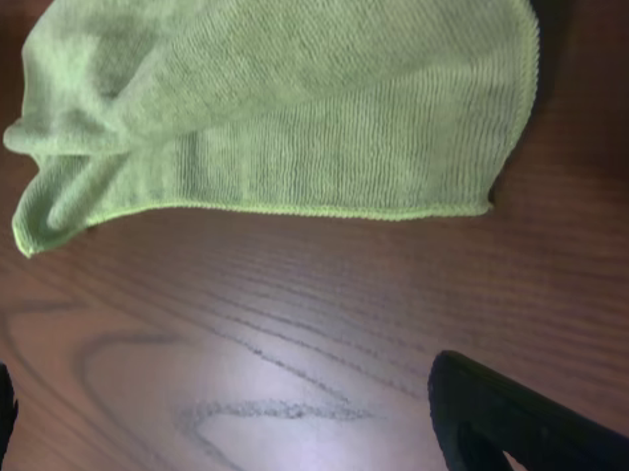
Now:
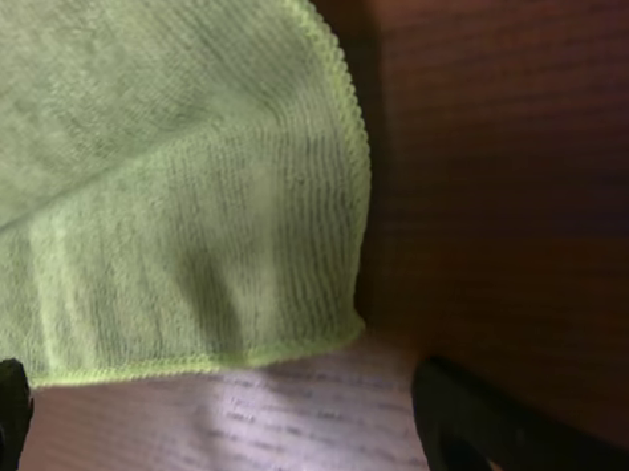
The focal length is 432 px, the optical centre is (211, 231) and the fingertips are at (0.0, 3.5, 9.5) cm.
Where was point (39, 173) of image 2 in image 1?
[298, 88]
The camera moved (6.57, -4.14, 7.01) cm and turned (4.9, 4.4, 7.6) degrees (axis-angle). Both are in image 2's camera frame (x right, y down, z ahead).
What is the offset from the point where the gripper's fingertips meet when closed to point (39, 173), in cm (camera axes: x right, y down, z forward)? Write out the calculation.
Same point in image 1: (298, 88)
Lens distortion: small
With the camera's turn undone = (298, 88) rotated by (-4.9, -4.4, -7.6) degrees = (246, 122)
Shift in x = 246 - 39 = 207 px
Pixels from centre = 246 - 211 = 35 px
Depth = (focal length · move right - pixels from centre · move ahead) / shift = (432 · 6.57 - 35 · 7.01) / 207 = (2838.24 - 245.35) / 207 = 2592.89 / 207 = 12.5 cm
Right of the camera = (x - centre x) · depth / focal length = (39 - 211) · 12.5 / 432 = -5.0 cm
Down from the camera = (y - centre y) · depth / focal length = (173 - 231) · 12.5 / 432 = -1.7 cm
Offset = (right, down, depth) - fingertips = (-5.0, -1.7, 12.5) - (0.0, 3.5, 9.5) = (-5.0, -5.2, 3.0) cm
Between the fingers? no
